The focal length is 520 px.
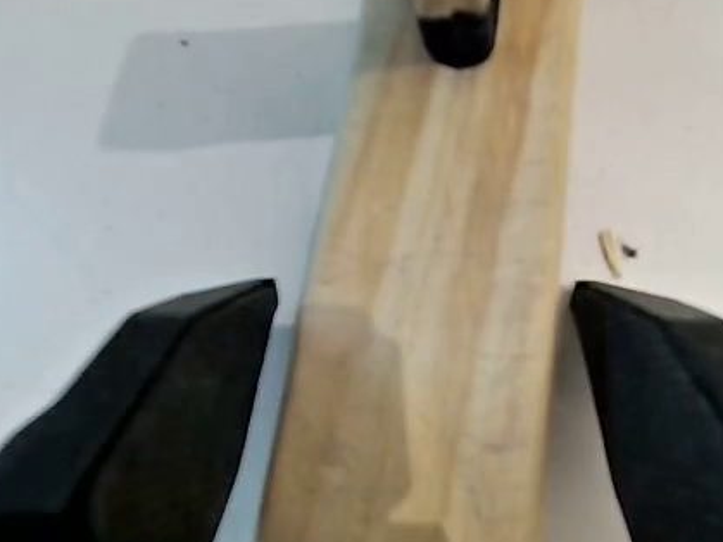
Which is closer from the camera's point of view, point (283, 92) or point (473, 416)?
point (473, 416)

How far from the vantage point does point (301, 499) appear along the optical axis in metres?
0.080

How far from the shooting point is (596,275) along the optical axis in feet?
0.318

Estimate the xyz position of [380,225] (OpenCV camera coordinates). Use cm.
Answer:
(0.3, -0.8, 9.1)

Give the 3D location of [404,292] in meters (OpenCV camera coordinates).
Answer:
(0.007, 0.004, 0.085)

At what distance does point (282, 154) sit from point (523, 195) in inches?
2.06

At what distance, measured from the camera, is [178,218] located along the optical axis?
0.111 metres

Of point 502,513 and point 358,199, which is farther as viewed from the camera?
point 358,199

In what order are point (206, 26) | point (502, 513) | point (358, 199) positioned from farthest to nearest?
point (206, 26), point (358, 199), point (502, 513)

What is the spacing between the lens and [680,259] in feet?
0.308

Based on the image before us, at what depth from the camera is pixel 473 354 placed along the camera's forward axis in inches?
3.18

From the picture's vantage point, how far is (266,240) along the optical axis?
108mm

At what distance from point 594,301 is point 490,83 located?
1.68 inches

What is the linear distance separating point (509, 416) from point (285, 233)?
0.057 meters

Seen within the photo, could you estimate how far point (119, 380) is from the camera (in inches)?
2.56

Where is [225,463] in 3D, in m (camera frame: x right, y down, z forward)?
(-0.022, 0.031, 0.088)

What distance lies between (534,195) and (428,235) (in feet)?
0.062

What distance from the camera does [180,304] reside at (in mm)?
84

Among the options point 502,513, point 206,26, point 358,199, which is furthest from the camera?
point 206,26

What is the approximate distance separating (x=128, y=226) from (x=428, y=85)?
6.7 centimetres

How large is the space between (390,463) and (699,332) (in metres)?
0.047

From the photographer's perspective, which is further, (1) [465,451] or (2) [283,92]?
(2) [283,92]

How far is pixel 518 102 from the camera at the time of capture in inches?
3.53
